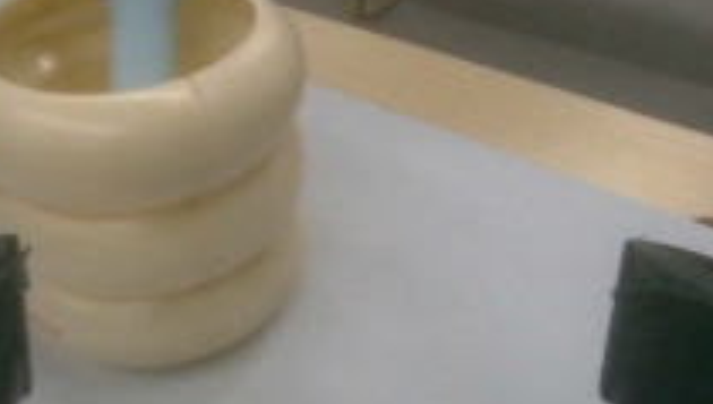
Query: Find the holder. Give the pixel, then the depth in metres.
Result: x=130, y=198, 0.18 m
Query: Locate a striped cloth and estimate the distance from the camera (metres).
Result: I don't see a striped cloth.
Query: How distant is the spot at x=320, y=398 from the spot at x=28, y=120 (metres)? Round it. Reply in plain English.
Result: The estimated distance from the spot at x=320, y=398 to the spot at x=28, y=120 is 0.12 m.
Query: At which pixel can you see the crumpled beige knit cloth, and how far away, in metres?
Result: I'd need a view that shows the crumpled beige knit cloth, and this one doesn't.
